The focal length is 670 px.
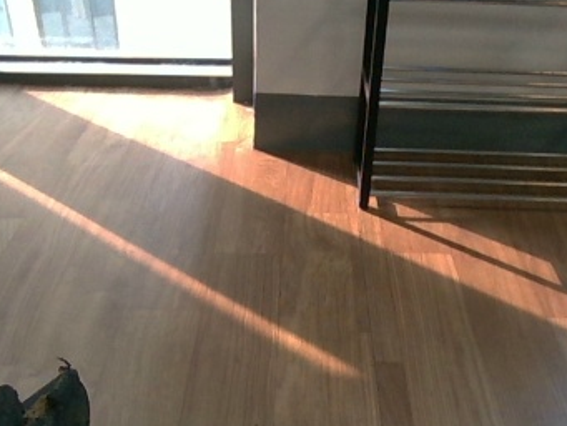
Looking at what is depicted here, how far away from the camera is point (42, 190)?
1.180 metres

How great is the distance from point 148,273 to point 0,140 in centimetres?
61.7

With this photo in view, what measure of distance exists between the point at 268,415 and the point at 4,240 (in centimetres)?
55.1

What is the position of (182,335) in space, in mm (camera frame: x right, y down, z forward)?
(-128, 155, 833)

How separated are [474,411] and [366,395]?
0.122 meters

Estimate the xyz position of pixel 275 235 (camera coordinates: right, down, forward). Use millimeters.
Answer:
(-13, 37, 1037)

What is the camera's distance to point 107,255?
39.12 inches

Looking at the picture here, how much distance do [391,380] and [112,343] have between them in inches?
13.63

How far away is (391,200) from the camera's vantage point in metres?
1.139

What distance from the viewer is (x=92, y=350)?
0.815 meters

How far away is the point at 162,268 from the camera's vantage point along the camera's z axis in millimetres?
962

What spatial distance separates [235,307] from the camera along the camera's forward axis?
884 mm

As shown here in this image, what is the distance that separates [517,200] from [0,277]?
838 millimetres

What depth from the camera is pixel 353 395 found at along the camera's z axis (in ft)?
2.473

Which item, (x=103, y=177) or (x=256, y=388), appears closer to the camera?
(x=256, y=388)

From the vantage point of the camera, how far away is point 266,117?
1.340m

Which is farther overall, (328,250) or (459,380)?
(328,250)

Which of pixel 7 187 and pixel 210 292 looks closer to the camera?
pixel 210 292

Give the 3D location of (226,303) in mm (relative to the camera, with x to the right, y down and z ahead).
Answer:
(-76, 123, 891)

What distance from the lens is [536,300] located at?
0.897 meters

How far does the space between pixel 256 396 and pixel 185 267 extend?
10.95 inches
